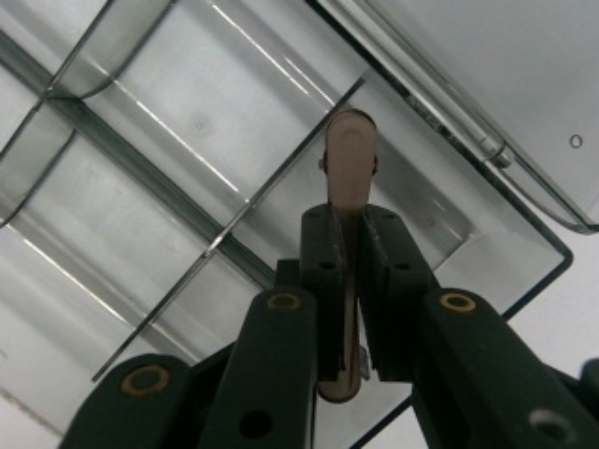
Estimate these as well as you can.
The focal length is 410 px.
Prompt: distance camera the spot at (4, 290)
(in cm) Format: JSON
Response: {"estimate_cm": 14.8}

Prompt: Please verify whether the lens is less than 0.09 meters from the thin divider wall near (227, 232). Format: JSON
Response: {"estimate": false}

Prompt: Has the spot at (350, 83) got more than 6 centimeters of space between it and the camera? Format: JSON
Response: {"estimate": true}

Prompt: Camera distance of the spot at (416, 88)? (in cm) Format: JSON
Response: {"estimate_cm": 8.2}

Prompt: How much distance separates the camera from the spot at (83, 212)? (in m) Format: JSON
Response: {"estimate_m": 0.139}

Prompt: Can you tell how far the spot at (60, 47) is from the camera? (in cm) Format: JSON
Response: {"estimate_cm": 12.6}

